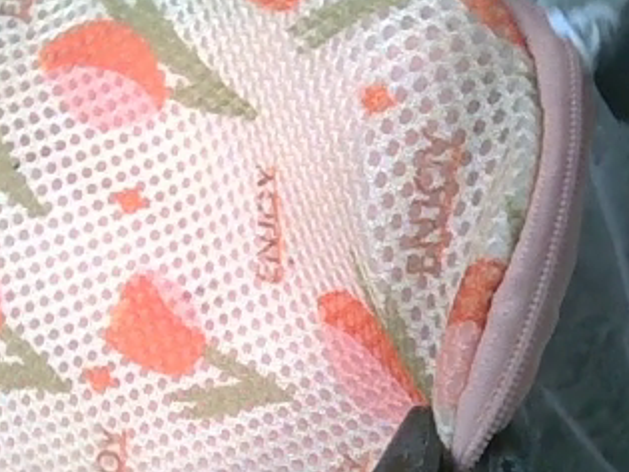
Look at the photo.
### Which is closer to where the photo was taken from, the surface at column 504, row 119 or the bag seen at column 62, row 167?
The surface at column 504, row 119.

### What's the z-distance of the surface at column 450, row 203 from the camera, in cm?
13.3 cm.

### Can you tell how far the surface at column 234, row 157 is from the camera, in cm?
17.2 cm.

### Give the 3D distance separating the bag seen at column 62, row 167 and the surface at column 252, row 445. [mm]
68 mm.

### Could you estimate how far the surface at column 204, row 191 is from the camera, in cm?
17.6 cm.

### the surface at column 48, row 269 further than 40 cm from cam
No.

